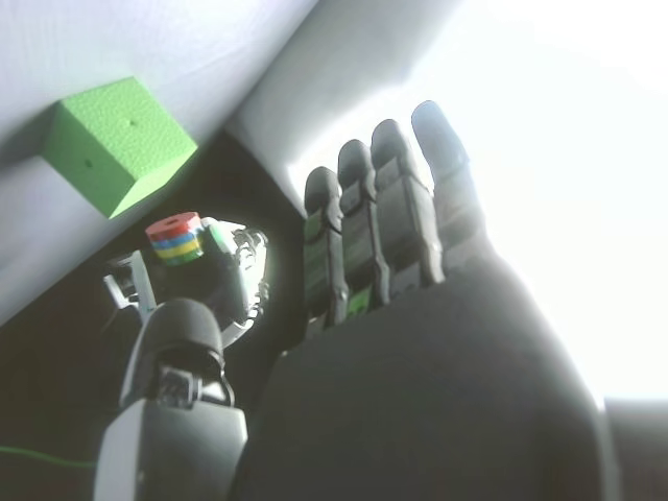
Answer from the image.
Input: How far is pixel (347, 119) from where the picture was taken (m)?
Output: about 0.464 m
Input: How far is pixel (115, 143) from where the picture was taken (m)?
Output: about 0.219 m
Input: How far is pixel (96, 122) from where the picture was taken (m)?
Output: about 0.216 m
Input: How far is pixel (270, 93) from where the picture was taken (m)?
Output: about 0.481 m
Input: How far is pixel (218, 173) from where the picture was taken (m)?
Output: about 0.737 m
Input: How far is pixel (113, 150) from where the picture was taken (m)?
Output: about 0.216 m
Input: Need depth of pixel (275, 88) from the camera. Give it in m.
Output: about 0.474 m
Input: Can you estimate how far pixel (275, 88) is from pixel (347, 119) (m)?
Output: about 0.111 m
